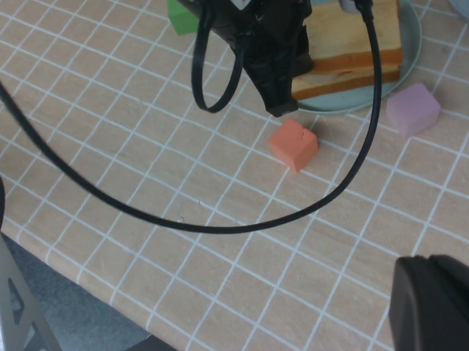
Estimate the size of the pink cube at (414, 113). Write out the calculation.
True span ≈ 4.6 cm
Edge pixels: (402, 91), (424, 130)
Apparent span = √((424 − 402)² + (130 − 91)²) = 45 px
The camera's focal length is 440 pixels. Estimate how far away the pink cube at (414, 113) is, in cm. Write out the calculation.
Depth = focal length × true span / apparent span = 440 × 4.6 / 45 = 45.0 cm
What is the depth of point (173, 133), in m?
0.531
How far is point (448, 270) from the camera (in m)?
0.099
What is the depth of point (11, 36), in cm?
66.1
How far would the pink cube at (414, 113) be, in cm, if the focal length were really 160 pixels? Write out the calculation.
Depth = focal length × true span / apparent span = 160 × 4.6 / 45 = 16.4 cm
